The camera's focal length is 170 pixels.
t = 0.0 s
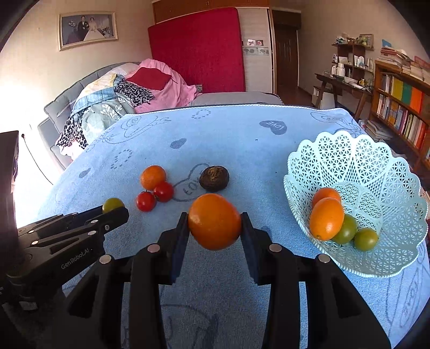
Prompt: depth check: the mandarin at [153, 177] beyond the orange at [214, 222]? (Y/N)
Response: Y

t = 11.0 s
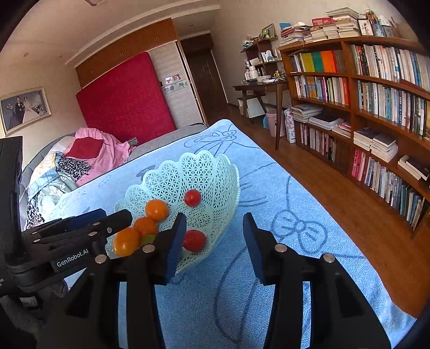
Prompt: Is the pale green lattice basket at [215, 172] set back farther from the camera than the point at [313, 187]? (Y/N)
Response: N

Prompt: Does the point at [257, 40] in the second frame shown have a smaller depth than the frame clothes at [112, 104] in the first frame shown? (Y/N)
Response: N

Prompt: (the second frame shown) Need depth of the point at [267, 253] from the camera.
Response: 3.0 inches

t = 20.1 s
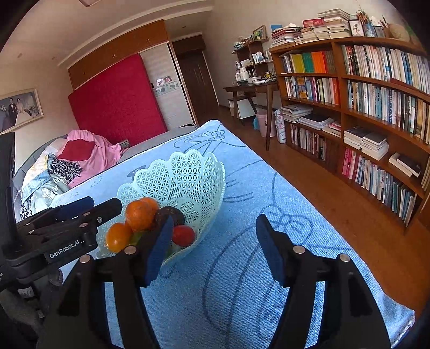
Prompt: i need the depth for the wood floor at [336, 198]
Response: 37.7 inches

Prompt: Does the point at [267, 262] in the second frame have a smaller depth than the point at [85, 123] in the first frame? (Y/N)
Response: Y

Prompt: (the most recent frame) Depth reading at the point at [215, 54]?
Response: 136.4 inches

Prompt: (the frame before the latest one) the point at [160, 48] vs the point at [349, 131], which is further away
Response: the point at [160, 48]

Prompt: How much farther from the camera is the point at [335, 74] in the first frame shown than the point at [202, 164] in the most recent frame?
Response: 44.0 inches

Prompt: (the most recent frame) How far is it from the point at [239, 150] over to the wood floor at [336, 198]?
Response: 41.4 inches

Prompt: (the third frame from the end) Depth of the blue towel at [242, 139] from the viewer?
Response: 12.5 inches

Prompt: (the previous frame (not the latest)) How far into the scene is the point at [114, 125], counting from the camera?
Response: 107.3 inches

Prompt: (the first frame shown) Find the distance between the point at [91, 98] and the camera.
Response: 33.9 inches

